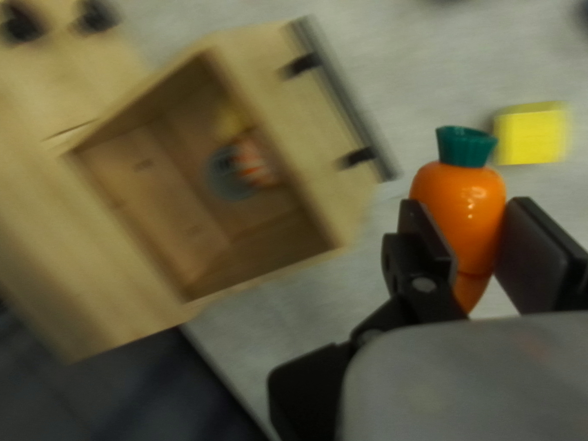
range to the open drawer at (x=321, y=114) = 34cm.
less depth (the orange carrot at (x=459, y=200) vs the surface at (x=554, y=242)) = The surface at (x=554, y=242).
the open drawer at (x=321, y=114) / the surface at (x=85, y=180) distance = 18cm.
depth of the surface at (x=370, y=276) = 47cm.
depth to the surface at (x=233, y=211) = 47cm.
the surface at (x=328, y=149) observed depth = 33cm.
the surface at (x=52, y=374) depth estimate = 59cm.
